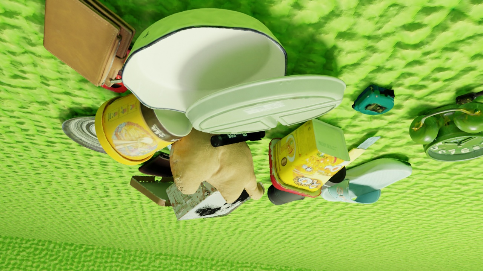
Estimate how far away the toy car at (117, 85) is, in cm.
50.7
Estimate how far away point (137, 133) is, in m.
0.502
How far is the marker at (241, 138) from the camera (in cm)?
61.7
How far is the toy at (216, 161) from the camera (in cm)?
64.3
